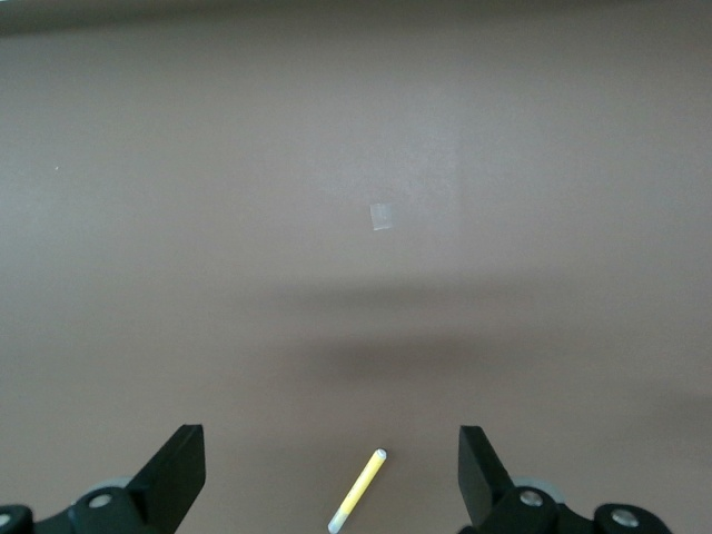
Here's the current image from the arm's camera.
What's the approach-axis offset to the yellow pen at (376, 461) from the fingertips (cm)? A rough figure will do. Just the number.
36
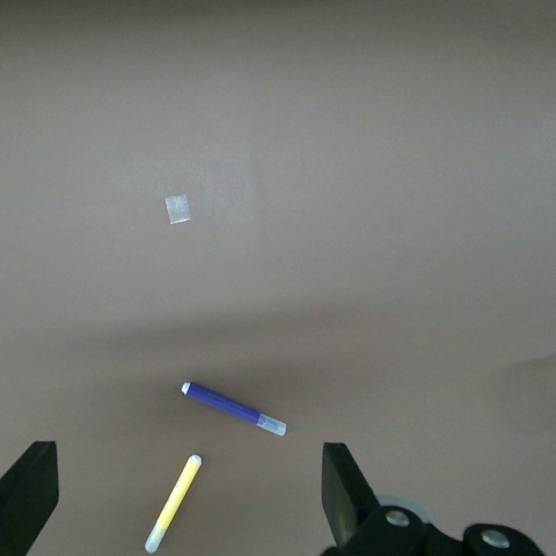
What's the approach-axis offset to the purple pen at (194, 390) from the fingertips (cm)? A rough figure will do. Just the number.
35
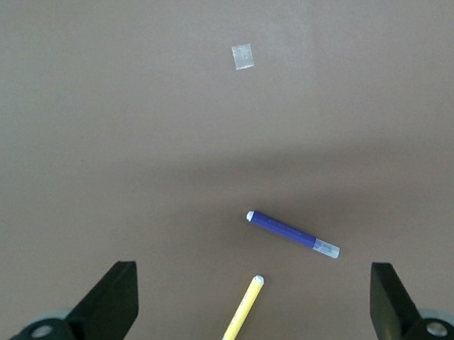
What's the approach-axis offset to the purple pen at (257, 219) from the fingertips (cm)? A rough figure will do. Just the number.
35
